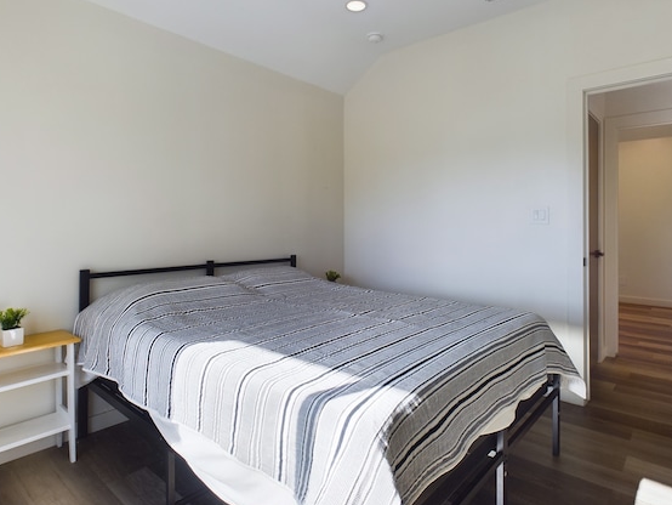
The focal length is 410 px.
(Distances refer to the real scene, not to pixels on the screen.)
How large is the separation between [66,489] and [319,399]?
1.60m

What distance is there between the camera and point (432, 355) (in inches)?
58.4

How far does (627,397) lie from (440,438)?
2.37m

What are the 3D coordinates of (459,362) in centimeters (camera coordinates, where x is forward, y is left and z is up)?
(144, -43, -38)

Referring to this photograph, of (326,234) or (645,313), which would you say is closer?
(326,234)

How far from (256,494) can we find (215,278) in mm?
1609

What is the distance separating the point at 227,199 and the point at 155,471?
182cm

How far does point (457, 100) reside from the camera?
3.23m

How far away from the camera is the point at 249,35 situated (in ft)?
9.88

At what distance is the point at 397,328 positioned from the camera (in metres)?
1.87

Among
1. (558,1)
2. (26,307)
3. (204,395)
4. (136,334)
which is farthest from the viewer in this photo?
(558,1)

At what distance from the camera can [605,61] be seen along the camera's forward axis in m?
2.53

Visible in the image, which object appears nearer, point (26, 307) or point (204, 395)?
point (204, 395)

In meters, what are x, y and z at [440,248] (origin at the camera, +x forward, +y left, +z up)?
(3.41, -0.88, 0.04)

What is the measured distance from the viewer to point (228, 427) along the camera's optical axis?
53.2 inches

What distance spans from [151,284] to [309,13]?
2.13 meters

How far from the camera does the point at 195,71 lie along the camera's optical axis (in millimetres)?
2919

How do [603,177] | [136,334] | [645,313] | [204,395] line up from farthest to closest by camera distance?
[645,313], [603,177], [136,334], [204,395]

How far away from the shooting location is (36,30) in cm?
226

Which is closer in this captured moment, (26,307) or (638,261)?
(26,307)

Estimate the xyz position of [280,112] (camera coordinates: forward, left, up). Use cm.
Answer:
(349, 46, 119)

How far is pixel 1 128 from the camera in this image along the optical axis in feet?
7.08

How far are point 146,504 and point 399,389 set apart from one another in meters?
1.38
